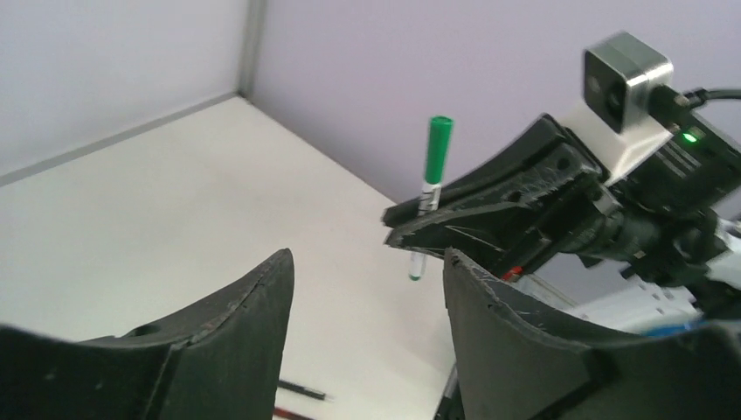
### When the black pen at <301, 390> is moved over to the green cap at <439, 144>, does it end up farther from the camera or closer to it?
Closer

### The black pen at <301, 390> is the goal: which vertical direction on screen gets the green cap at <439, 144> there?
Down

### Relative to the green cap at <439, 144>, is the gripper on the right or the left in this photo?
Left

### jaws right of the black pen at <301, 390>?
Yes

